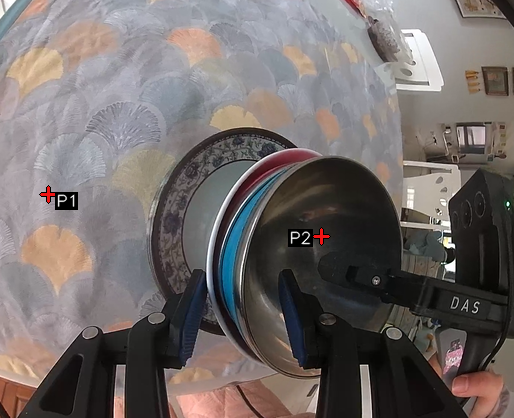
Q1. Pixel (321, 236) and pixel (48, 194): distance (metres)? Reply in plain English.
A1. Straight line: 0.182 m.

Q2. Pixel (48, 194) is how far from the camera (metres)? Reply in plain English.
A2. Close to 0.105 m.

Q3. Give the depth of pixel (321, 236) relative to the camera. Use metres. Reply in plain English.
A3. Depth: 0.134 m.

